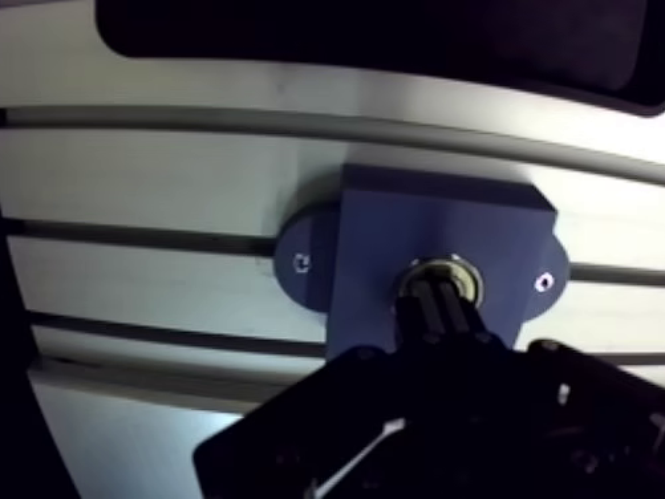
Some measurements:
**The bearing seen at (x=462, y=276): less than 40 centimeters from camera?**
Yes.

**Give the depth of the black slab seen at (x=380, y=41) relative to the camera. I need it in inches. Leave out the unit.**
5.7

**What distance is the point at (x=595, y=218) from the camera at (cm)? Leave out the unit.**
19.1

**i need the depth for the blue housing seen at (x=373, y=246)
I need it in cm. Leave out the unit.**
17.1

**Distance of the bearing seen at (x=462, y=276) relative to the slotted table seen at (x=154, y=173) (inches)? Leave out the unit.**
4.7

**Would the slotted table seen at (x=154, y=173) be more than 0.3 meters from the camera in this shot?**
No.

